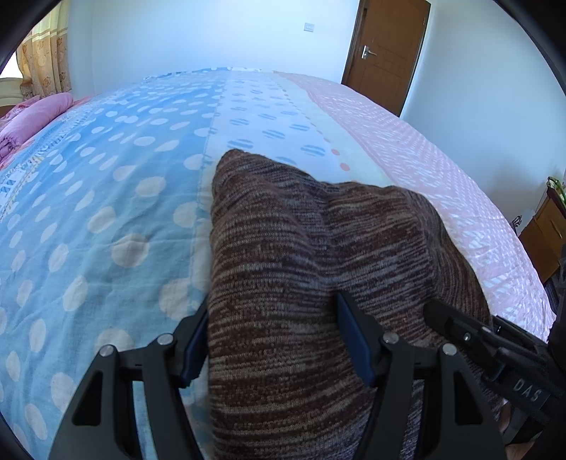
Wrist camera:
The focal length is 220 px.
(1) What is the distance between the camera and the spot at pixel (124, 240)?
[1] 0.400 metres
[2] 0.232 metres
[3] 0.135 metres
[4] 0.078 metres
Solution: [3] 0.135 metres
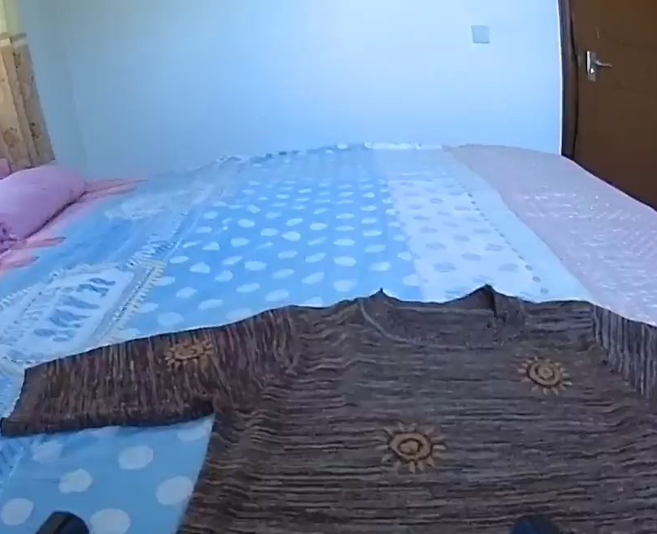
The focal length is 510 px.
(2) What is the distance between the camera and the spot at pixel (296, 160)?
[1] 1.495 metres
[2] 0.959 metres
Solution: [1] 1.495 metres
